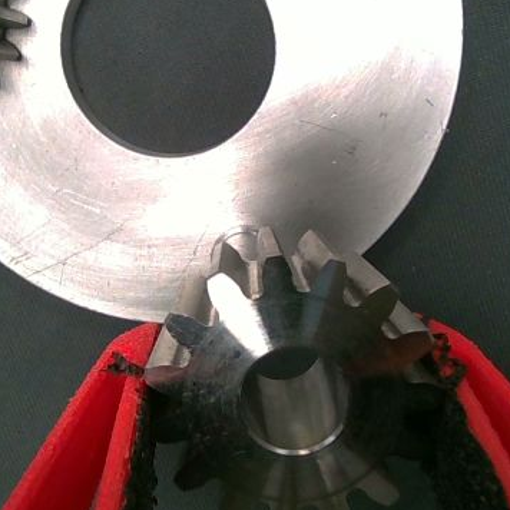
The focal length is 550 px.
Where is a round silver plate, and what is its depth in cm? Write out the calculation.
Pixel: (105, 222)
Edges: (1, 74), (450, 105)
Apparent size = √((450 - 1)² + (105 - 74)²) = 450 px
True size ≈ 10.8 cm
Distance = focal length × true size / apparent size = 550 × 10.8 / 450 = 13.2 cm
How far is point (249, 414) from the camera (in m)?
0.08
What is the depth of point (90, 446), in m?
0.07
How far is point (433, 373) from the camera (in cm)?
7.8
